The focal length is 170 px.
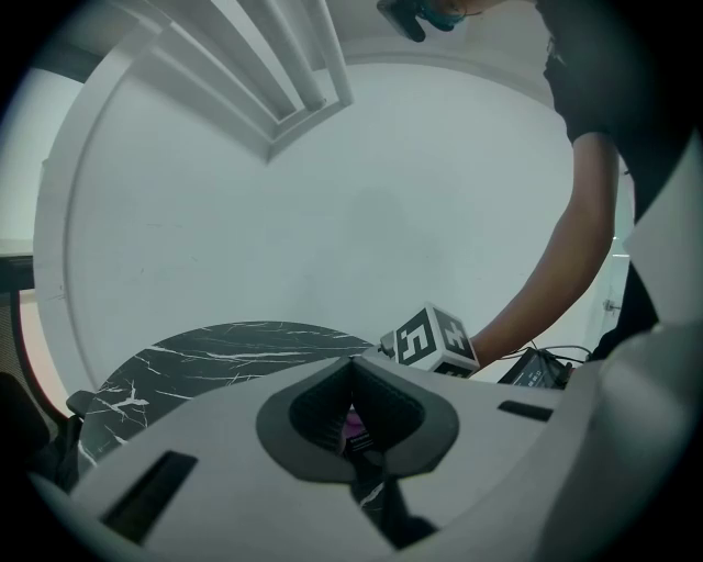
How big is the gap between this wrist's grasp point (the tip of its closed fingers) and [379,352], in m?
0.146

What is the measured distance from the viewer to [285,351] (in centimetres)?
47.6

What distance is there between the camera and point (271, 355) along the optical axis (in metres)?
0.445

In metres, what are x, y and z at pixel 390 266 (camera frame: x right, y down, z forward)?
(0.180, -0.066, 0.761)

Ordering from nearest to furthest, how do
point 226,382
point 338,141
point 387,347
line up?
point 387,347, point 226,382, point 338,141

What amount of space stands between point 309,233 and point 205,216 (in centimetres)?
49.4

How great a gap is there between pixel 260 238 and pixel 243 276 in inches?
9.16

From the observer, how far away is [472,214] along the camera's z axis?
0.655 meters

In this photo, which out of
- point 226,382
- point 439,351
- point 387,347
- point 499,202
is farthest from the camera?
point 499,202

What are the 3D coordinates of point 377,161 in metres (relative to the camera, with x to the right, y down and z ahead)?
(0.125, -0.586, 0.713)

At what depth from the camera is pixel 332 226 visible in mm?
790

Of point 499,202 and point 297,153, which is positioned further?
point 297,153

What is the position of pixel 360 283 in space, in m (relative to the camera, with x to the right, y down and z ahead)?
(0.042, 0.017, 0.795)

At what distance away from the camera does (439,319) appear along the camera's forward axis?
0.159 m

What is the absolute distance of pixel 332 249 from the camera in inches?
31.61

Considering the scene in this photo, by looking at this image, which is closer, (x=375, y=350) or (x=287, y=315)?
(x=375, y=350)

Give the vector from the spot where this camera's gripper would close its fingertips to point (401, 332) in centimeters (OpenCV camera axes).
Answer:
(5.1, 0.9, 7.9)

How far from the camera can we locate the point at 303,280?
842 mm

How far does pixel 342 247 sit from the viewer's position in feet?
2.602

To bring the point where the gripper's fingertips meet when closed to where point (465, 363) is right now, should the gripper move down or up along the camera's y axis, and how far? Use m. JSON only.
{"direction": "down", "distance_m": 0.027}

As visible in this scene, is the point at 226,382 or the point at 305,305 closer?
the point at 226,382

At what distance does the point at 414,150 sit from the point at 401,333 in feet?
2.908

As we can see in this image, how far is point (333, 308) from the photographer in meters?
0.831

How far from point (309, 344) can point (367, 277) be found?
40.5 cm

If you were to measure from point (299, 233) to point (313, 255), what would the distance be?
0.464ft

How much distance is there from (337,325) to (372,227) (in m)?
0.516

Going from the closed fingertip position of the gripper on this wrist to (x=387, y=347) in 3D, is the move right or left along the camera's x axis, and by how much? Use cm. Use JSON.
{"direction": "right", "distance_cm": 3.9}
